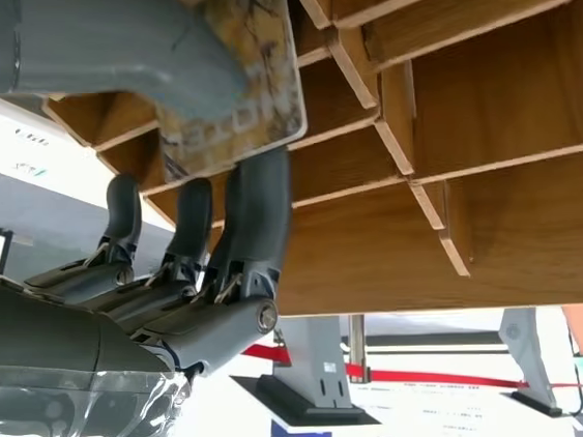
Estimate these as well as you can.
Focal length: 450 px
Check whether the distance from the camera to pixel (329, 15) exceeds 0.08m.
Yes.

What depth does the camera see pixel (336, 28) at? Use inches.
4.4in.

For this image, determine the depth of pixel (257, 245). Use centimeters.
13.3cm.

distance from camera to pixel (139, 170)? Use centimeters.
17.4cm.

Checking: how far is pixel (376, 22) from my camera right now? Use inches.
4.8in.

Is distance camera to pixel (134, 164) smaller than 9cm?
No.

